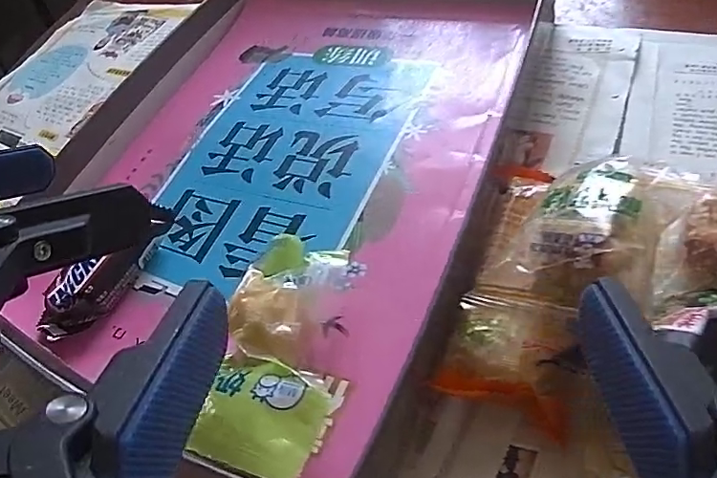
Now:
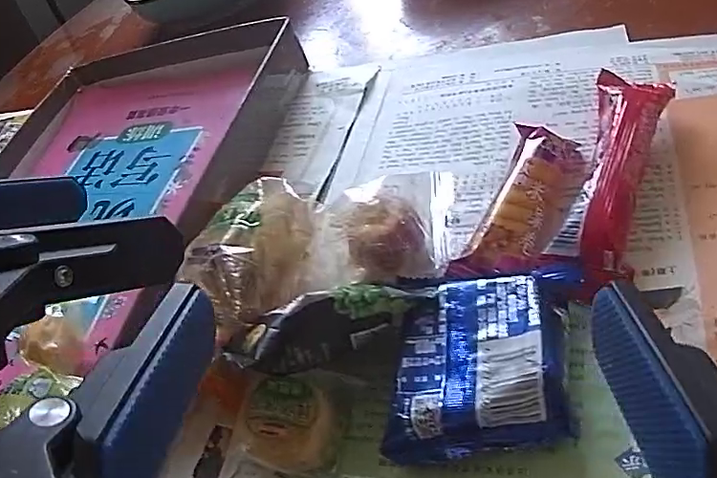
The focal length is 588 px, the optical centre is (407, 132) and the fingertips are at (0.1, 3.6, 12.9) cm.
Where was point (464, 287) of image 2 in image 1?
out of view
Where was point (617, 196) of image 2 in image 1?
out of view
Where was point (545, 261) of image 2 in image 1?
out of view
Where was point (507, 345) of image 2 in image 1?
out of view
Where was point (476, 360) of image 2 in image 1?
out of view
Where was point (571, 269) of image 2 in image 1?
out of view
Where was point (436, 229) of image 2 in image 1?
out of view
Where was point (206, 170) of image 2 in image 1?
[494, 122]
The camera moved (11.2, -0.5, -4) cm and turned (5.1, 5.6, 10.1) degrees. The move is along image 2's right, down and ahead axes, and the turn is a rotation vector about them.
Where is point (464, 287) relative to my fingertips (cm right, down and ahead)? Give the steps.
Match in image 1: out of view, so can't triangulate
Depth ~ 19.8 cm
Right of the camera = (x - centre x) * depth / focal length = (464 - 407) * 19.8 / 588 = 1.9 cm
Down from the camera = (y - centre y) * depth / focal length = (287 - 132) * 19.8 / 588 = 5.2 cm
From the fingertips = (right, down, depth) - fingertips = (1.9, 5.2, 19.8) - (0.1, 3.6, 12.9) = (1.8, 1.6, 6.9) cm
Would closing now pinch that exact spot? no
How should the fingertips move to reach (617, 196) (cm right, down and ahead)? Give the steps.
Match in image 1: out of view, so can't triangulate
Depth ~ 21.0 cm
Right of the camera ~ 7.9 cm
Down from the camera ~ 2.4 cm
From the fingertips = (right, down, depth) - fingertips = (7.9, 2.4, 21.0) - (0.1, 3.6, 12.9) = (7.8, -1.2, 8.1) cm
Would closing now pinch that exact spot? no
